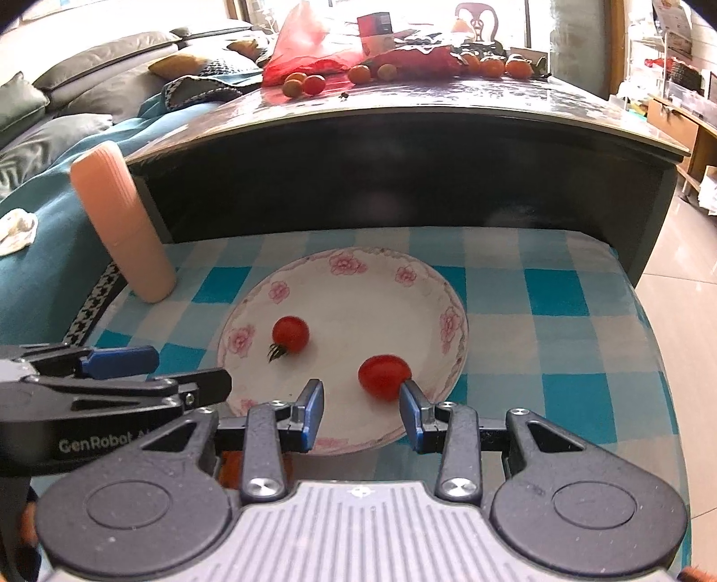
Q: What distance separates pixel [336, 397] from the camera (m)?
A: Pixel [336, 397] appears at a camera distance of 0.226 m.
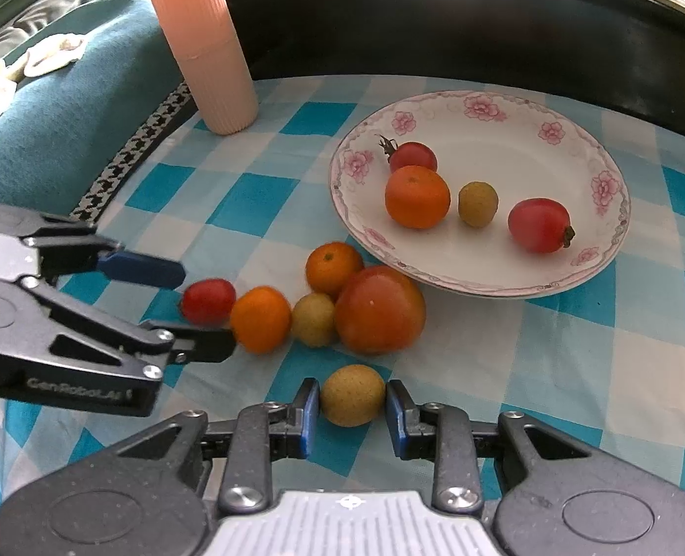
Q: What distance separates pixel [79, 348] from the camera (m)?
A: Pixel [79, 348] appears at a camera distance of 0.098 m.
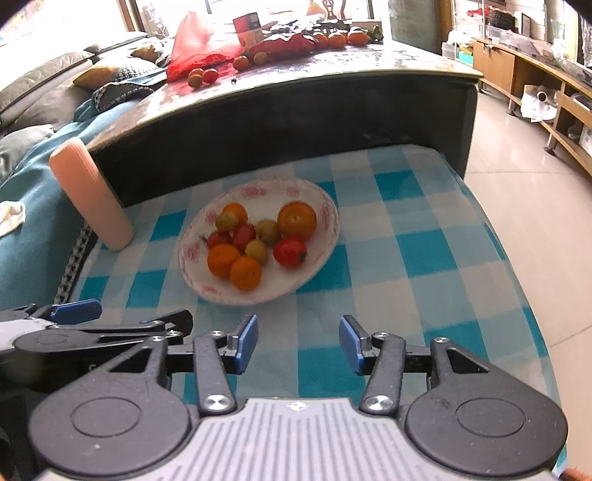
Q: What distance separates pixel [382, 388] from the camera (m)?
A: Pixel [382, 388] appears at a camera distance of 0.063 m.
